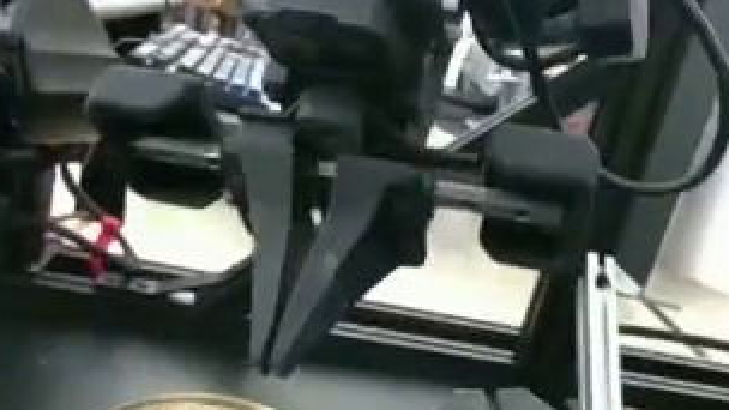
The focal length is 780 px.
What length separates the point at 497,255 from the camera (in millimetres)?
310

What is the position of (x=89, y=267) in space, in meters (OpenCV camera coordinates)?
(-0.170, 0.040, 0.495)

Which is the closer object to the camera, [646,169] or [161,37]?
[646,169]

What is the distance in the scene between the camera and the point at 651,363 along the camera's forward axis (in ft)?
1.923

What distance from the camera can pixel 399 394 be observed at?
46.9 centimetres

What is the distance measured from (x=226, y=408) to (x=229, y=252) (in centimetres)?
32.7

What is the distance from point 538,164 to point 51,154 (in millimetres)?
315

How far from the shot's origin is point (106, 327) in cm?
46.6

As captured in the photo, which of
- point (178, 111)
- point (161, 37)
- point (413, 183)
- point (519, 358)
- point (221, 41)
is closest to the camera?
point (413, 183)

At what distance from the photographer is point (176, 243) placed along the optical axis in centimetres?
58.0

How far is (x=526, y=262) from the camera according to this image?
0.305 m

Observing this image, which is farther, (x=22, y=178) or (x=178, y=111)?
(x=22, y=178)

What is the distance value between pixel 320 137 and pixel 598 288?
0.275 metres

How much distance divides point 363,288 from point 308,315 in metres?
0.035

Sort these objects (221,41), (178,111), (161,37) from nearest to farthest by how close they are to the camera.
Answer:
(178,111) → (161,37) → (221,41)

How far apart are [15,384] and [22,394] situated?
1.0 cm

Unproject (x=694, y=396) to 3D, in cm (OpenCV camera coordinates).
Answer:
(24.0, 13.9, 53.7)

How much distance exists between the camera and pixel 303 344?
0.858 ft

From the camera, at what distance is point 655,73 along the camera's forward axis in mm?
469

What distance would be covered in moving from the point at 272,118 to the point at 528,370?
0.307 m

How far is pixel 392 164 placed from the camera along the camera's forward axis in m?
0.273

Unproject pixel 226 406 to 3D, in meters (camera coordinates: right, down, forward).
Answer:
(-0.047, 0.069, 0.263)

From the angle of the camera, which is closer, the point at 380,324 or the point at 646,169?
the point at 646,169
